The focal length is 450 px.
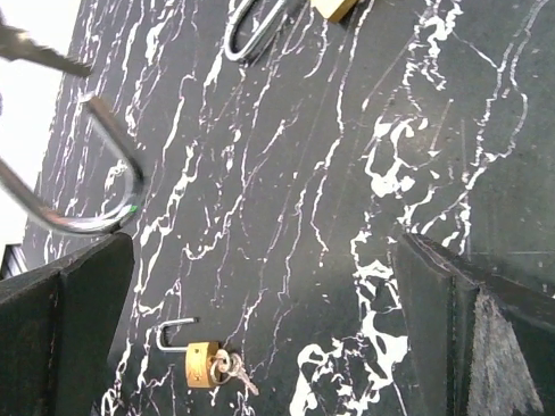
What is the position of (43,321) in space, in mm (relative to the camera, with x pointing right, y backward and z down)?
(-47, -91, 23)

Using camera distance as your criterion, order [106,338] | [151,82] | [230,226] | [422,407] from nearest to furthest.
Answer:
1. [106,338]
2. [422,407]
3. [230,226]
4. [151,82]

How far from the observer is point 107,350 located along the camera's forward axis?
12.5 centimetres

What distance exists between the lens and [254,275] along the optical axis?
300 millimetres

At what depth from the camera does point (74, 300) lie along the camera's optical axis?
0.104m

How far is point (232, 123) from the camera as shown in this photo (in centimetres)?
33.3

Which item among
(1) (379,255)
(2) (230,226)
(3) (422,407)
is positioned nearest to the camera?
(3) (422,407)

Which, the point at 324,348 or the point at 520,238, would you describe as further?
the point at 324,348

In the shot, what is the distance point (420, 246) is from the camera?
0.412 ft

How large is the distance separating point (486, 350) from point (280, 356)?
205mm

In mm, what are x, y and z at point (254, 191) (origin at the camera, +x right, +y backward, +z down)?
(-16, -308, -12)

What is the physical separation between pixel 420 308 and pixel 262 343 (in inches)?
7.12

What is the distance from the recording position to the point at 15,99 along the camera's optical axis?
25.00 inches

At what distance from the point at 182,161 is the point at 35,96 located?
0.402 m

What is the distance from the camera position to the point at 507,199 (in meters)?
0.188

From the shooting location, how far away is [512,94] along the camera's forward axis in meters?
0.189

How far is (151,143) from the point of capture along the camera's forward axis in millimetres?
421

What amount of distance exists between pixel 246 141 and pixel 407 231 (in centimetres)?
14.4

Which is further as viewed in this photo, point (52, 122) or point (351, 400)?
point (52, 122)

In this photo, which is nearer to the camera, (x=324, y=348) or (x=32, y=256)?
(x=324, y=348)

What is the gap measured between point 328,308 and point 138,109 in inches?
11.86

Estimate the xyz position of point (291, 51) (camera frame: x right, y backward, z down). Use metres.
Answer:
(0.009, -0.293, -0.104)

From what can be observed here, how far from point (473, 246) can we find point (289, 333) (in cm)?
12.4
